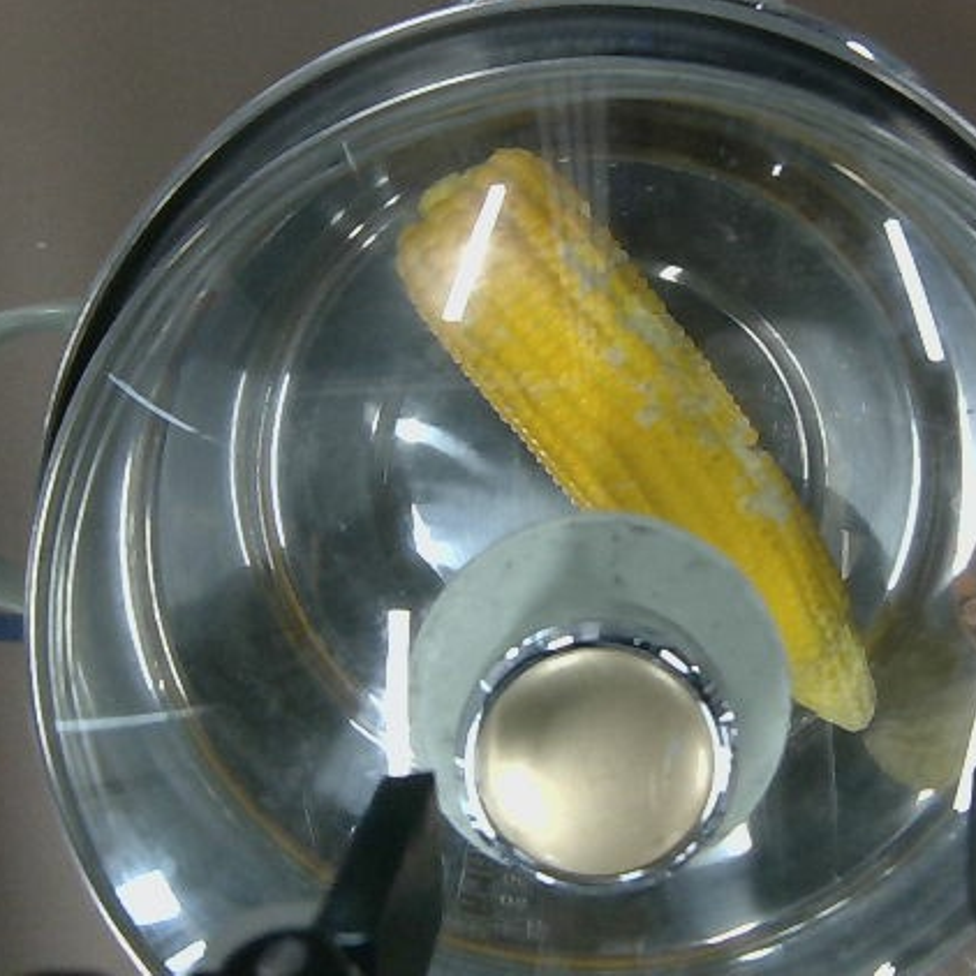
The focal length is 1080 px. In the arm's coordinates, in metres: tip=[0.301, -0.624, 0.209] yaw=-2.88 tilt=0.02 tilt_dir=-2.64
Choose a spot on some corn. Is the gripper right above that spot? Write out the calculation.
Corn: at (519, 283)
Spot straight below the gripper: (694, 783)
Error right in the image ≈ -0.033 m
Error up in the image ≈ 0.080 m
Image right, in the arm's axes = (cos(yaw), sin(yaw)) = (cos(-2.88), sin(-2.88)) = (-0.966, -0.259)
Image up, in the arm's axes = (-sin(yaw), cos(yaw)) = (0.259, -0.966)
Move = error right · image right + error up · image up = -0.033 · (-0.966, -0.259) + 0.080 · (0.259, -0.966) = (0.053, -0.069) m
Target = tip + move = (0.301, -0.624) + (0.053, -0.069) = (0.354, -0.693) m
Length of the move = √(0.053² + (-0.069)²) = 0.087 m
Lined up (within 0.02 m)? 0.087 ≥ 0.02, so no
